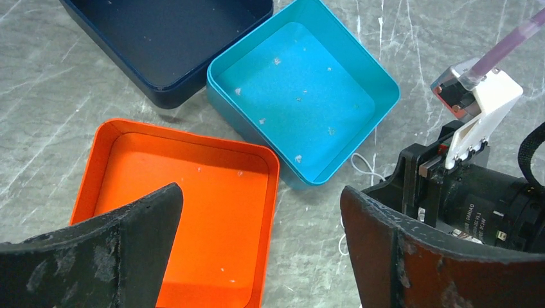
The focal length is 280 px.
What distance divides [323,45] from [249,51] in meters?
0.11

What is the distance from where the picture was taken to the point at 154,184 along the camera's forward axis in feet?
1.03

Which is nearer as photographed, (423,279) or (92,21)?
(423,279)

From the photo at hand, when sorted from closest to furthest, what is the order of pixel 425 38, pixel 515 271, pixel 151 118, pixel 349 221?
1. pixel 515 271
2. pixel 349 221
3. pixel 151 118
4. pixel 425 38

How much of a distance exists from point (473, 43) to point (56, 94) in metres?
0.64

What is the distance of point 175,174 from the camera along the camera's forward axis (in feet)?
1.06

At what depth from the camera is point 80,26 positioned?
0.33 metres

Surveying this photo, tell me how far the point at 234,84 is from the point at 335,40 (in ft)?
0.49

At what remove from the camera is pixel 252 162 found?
34.4 cm

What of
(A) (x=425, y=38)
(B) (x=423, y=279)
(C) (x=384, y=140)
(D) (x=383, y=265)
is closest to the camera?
(B) (x=423, y=279)

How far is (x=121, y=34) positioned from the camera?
337 millimetres

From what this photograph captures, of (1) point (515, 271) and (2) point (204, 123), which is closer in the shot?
(1) point (515, 271)

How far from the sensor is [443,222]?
22.2 cm

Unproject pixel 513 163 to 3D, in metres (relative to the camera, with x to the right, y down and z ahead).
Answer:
(0.400, 0.014, 0.454)

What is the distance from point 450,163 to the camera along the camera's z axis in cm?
20.8

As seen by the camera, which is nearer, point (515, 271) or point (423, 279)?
point (515, 271)

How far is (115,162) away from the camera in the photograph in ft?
1.01

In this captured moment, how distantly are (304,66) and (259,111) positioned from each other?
97 millimetres

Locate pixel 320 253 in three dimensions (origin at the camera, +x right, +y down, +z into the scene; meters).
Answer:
(0.061, 0.123, 0.349)

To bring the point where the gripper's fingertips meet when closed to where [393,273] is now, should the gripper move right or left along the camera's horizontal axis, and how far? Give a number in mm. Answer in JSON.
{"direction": "right", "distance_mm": 43}

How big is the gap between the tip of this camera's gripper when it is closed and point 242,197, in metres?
0.19

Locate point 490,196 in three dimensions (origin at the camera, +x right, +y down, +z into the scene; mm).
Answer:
(157, 29, 197)

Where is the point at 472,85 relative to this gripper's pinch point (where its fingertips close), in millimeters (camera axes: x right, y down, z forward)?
(143, -66, 39)

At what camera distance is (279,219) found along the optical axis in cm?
34.4

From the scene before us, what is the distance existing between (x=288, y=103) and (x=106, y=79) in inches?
8.86

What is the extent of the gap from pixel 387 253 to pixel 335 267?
0.941ft

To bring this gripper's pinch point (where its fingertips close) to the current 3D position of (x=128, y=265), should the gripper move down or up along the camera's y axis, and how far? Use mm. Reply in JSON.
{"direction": "down", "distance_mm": 20}
